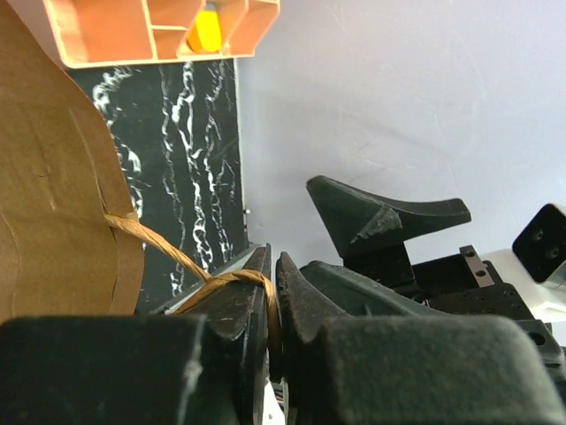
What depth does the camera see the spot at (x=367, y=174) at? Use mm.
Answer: 545 millimetres
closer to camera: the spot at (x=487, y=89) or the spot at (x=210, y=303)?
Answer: The spot at (x=210, y=303)
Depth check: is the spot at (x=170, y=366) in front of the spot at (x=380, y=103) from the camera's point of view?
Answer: Yes
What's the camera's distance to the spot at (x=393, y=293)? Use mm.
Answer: 167 millimetres
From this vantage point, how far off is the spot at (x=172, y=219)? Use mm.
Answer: 457 millimetres
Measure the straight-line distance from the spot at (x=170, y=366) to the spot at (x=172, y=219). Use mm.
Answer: 441 millimetres
